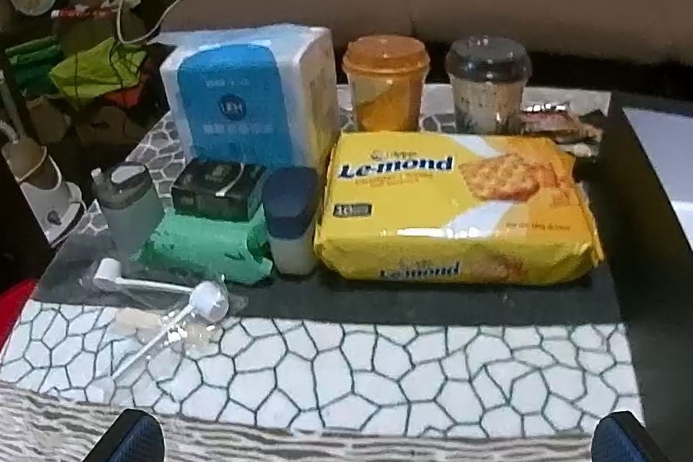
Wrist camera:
Question: The orange-lidded cup is bigger than the yellow cracker pack in real life: true or false?
Answer: False

Question: If you need the shorter item, which of the yellow cracker pack or the orange-lidded cup should you not choose?
Answer: The yellow cracker pack

